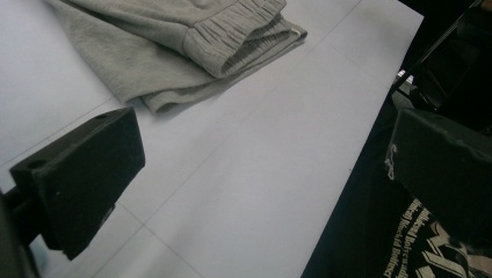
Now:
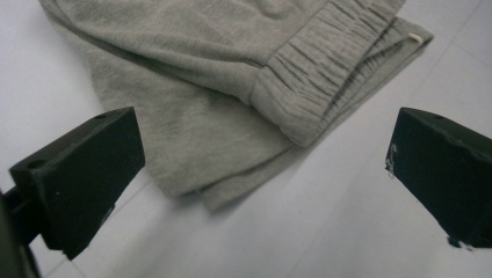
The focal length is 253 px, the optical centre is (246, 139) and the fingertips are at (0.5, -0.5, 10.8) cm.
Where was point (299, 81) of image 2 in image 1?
[215, 40]
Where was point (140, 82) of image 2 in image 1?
[108, 31]
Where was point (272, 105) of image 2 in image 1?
[196, 48]
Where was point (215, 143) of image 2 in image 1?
[159, 72]
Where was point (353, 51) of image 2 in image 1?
[248, 25]
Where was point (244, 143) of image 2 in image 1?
[179, 75]
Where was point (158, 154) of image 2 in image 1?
[119, 74]
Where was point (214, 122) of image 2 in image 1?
[159, 62]
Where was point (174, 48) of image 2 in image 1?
[133, 12]
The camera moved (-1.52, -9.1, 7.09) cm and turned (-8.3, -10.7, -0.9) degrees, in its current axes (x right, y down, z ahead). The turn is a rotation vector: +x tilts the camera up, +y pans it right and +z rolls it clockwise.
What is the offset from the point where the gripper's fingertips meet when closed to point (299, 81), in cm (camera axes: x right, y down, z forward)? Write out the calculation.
In image 1: (215, 40)
Lens distortion: small
With the camera's turn undone = (215, 40) rotated by (8.3, 10.7, 0.9) degrees = (264, -5)
Parallax in y = -5 - 81 = -86 px
Pixels from centre = -5 - 139 = -144 px
Depth = (focal length · move down - pixels from centre · move ahead) / parallax = (253 · (-9.1) - (-144) · 7.09) / (-86) = (-2302.3 - (-1020.96)) / (-86) = -1281.34 / (-86) = 14.9 cm
Right of the camera = (x - centre x) · depth / focal length = (299 - 246) · 14.9 / 253 = 3.1 cm
Down from the camera = (y - centre y) · depth / focal length = (81 - 139) · 14.9 / 253 = -3.4 cm
Offset = (right, down, depth) - fingertips = (3.1, -3.4, 14.9) - (0.5, -0.5, 10.8) = (2.6, -2.9, 4.1) cm
Between the fingers? no
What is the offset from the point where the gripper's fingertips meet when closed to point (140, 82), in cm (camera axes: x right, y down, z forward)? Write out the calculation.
In image 1: (108, 31)
Lens distortion: small
With the camera's turn undone = (108, 31) rotated by (8.3, 10.7, 0.9) degrees = (159, -6)
Parallax in y = -6 - 82 = -88 px
Pixels from centre = -6 - 139 = -145 px
Depth = (focal length · move down - pixels from centre · move ahead) / parallax = (253 · (-9.1) - (-145) · 7.09) / (-88) = (-2302.3 - (-1028.05)) / (-88) = -1274.25 / (-88) = 14.5 cm
Right of the camera = (x - centre x) · depth / focal length = (140 - 246) · 14.5 / 253 = -6.1 cm
Down from the camera = (y - centre y) · depth / focal length = (82 - 139) · 14.5 / 253 = -3.3 cm
Offset = (right, down, depth) - fingertips = (-6.1, -3.3, 14.5) - (0.5, -0.5, 10.8) = (-6.6, -2.8, 3.7) cm
Between the fingers? no
